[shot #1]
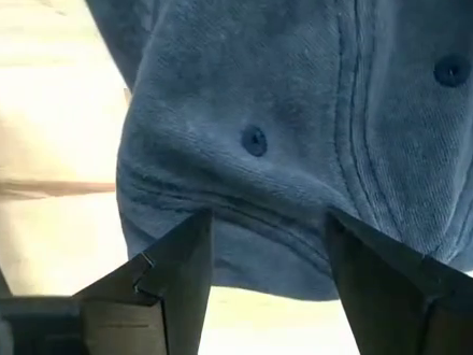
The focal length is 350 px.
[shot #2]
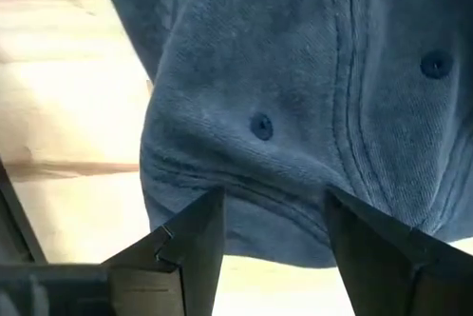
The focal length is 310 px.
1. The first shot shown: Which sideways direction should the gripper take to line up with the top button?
right
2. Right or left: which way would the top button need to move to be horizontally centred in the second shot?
left
